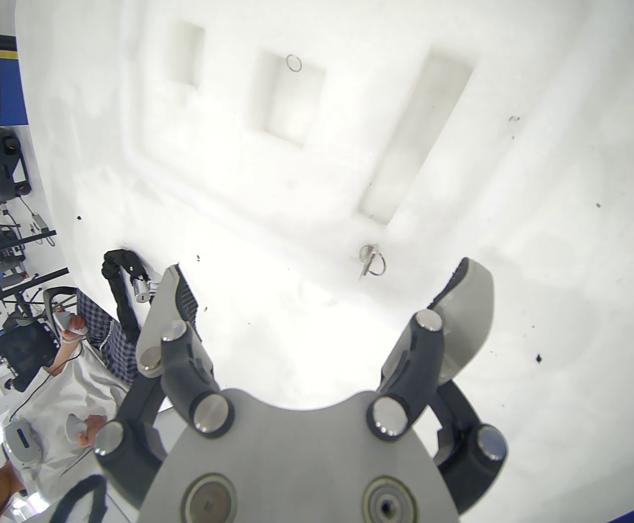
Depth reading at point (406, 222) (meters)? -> around 0.136 meters
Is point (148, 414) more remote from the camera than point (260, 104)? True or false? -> false
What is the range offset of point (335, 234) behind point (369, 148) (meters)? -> around 0.028 meters
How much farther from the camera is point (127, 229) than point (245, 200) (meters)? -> around 0.167 meters
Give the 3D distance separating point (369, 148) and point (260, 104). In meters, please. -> around 0.079 meters
